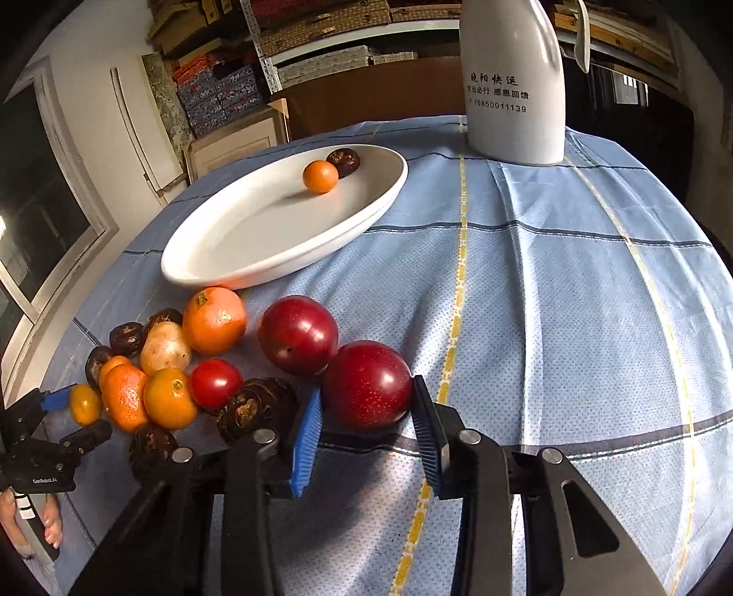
Does moving the red fruit at pixel column 367, row 381 rightward, as the camera sees it, eat into the gap between it and the orange fruit at pixel column 172, row 408?
(A) no
(B) yes
Answer: (A)
If this photo were mirrored side-to-side, on which side of centre would the orange fruit at pixel column 172, row 408 be: right or left?
(A) right
(B) left
Answer: (A)
